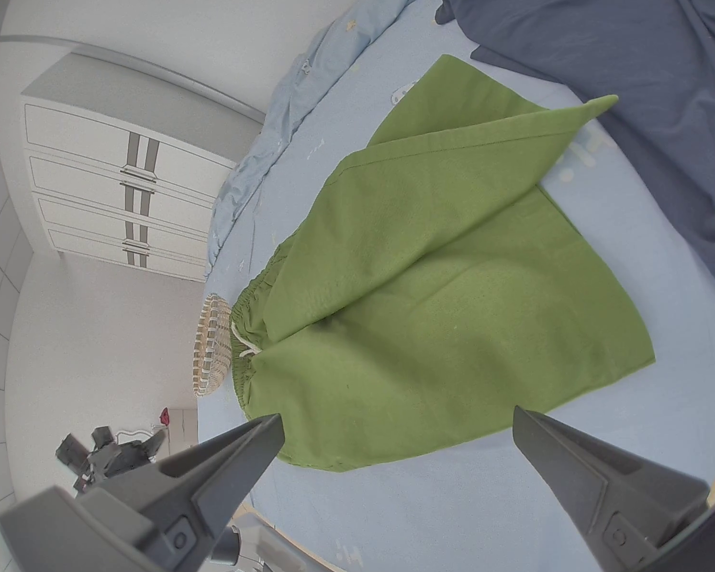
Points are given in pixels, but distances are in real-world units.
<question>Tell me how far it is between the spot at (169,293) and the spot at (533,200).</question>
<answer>Around 2.857m.</answer>
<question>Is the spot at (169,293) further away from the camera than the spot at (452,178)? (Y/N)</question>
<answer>Y.</answer>
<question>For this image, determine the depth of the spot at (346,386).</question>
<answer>Around 0.223m.</answer>
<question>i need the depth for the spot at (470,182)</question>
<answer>Around 0.159m.</answer>
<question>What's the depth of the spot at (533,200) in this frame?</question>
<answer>Around 0.137m.</answer>
